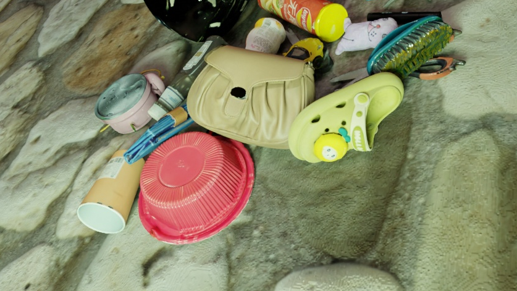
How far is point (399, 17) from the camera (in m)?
0.966
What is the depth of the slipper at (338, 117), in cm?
80.6
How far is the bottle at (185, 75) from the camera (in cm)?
108.3
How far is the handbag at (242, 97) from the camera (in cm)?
88.5
